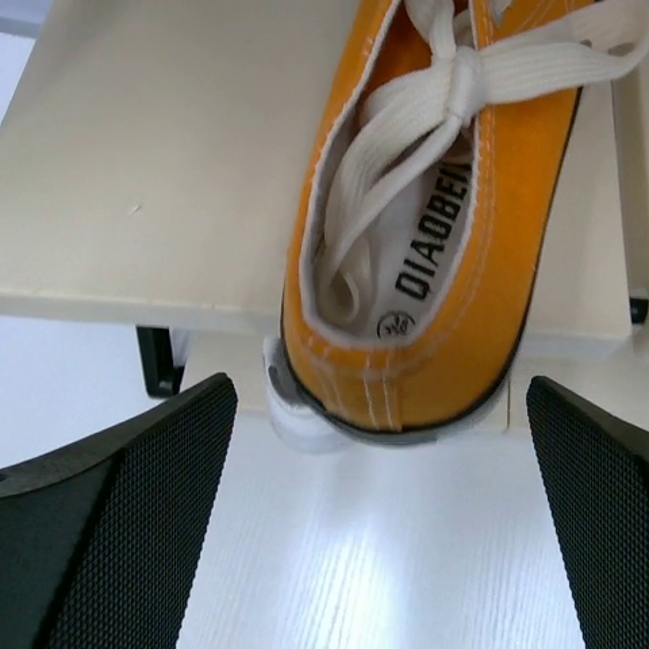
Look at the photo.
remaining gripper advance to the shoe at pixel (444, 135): 0.9 in.
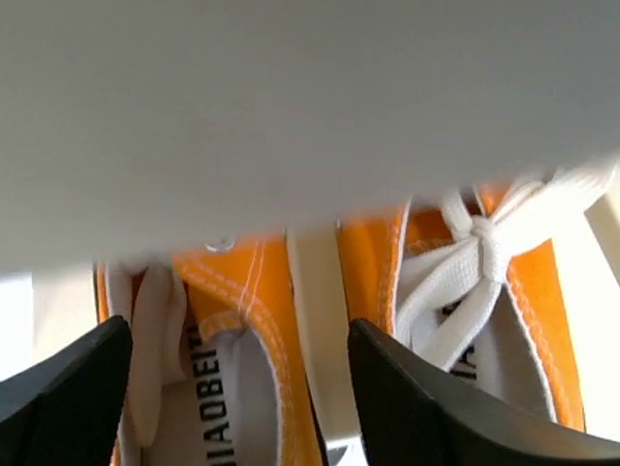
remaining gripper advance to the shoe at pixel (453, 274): 0.4 in.
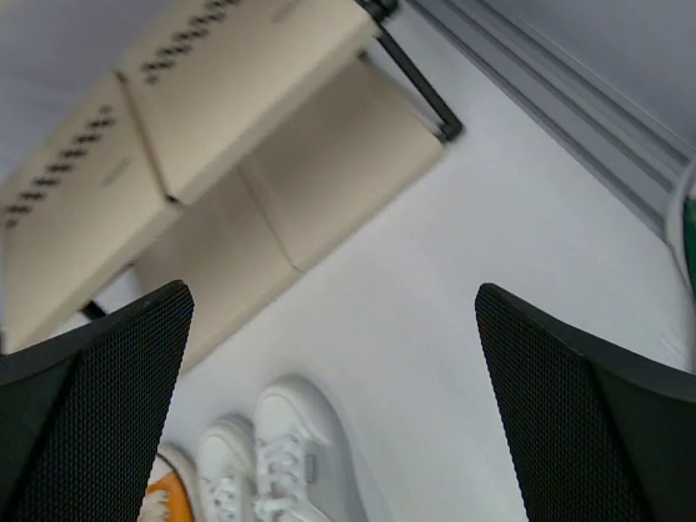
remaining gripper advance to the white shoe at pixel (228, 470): 2.4 in.
